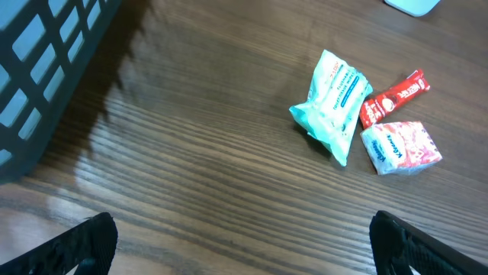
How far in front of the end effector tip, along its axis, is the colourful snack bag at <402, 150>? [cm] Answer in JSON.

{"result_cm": 16.4}

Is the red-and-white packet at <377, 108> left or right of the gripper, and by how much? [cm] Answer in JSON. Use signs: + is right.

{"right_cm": 16.6}

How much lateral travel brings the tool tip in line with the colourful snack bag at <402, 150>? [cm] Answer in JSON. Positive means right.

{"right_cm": 17.2}

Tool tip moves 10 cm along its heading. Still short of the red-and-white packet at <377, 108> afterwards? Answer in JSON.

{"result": true}

